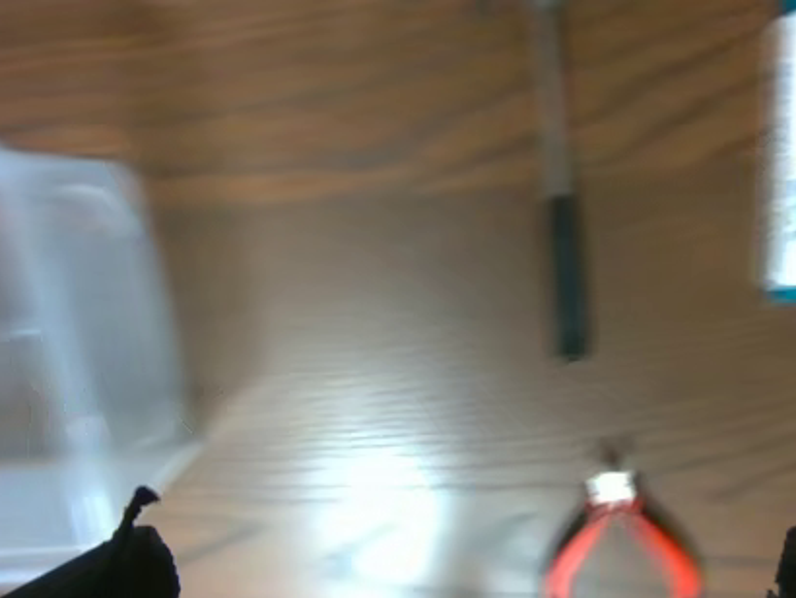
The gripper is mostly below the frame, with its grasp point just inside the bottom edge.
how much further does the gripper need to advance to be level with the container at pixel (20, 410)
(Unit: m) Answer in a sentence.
Measured along the approach axis, the fingertips are short of the container at pixel (20, 410) by 0.241 m.
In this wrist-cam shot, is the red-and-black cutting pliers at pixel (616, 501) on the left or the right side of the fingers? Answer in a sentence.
Relative to the gripper, the red-and-black cutting pliers at pixel (616, 501) is on the right.
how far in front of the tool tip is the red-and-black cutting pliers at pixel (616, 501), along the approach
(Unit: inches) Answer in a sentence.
The approach depth from the fingertips to the red-and-black cutting pliers at pixel (616, 501) is about 8.0 in.
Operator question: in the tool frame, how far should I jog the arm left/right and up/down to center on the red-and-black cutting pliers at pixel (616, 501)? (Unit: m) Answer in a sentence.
To center the red-and-black cutting pliers at pixel (616, 501) on the tool axis, the gripper moves 0.078 m right and 0.147 m down.
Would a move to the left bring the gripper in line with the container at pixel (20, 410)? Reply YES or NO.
YES
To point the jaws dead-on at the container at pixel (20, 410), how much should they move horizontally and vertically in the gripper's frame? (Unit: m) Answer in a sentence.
In the gripper's frame, pointing the fingers straight at the container at pixel (20, 410) calls for a shift of 0.263 m left and 0.113 m down.
